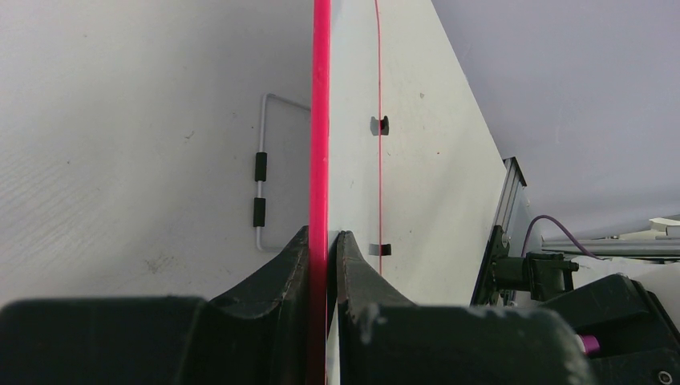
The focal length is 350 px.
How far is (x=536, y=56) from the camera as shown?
0.651m

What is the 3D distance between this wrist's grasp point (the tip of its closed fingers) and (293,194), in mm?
203

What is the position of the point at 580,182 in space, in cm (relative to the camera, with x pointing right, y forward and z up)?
(55.6, 78.8, 3.3)

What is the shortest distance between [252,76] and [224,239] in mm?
154

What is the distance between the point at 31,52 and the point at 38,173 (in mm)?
76

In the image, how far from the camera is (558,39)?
2.020ft

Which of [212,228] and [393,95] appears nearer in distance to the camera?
[212,228]

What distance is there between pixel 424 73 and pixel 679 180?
0.579m

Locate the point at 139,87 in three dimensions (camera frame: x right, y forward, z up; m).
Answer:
(-0.147, 0.255, 0.081)

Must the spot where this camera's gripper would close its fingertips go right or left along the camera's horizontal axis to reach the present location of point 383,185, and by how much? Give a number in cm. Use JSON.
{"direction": "right", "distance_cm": 6.4}

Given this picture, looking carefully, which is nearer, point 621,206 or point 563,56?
point 563,56

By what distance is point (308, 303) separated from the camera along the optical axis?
98 mm

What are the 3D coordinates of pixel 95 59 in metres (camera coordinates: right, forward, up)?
(-0.167, 0.237, 0.095)

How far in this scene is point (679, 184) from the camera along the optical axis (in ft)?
2.266

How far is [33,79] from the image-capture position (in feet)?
0.695

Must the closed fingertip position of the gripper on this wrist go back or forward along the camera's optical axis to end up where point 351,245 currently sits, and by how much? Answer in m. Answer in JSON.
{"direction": "back", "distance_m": 0.030}

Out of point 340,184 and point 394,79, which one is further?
point 394,79

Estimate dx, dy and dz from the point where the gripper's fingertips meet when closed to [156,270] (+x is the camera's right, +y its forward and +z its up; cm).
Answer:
(-12.7, 10.2, -3.7)

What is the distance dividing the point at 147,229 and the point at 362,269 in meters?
0.211

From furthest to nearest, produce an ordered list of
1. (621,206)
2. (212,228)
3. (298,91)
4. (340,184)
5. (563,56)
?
(621,206)
(563,56)
(298,91)
(212,228)
(340,184)

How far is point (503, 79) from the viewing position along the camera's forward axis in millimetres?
708

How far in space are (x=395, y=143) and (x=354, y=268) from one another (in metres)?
0.403

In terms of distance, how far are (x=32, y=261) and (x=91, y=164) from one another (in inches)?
2.64

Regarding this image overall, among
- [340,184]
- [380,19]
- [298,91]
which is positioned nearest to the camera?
[340,184]

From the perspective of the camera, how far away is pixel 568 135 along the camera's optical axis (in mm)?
728

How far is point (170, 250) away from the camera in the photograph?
10.21 inches

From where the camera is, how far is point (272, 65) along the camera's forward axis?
0.344 meters
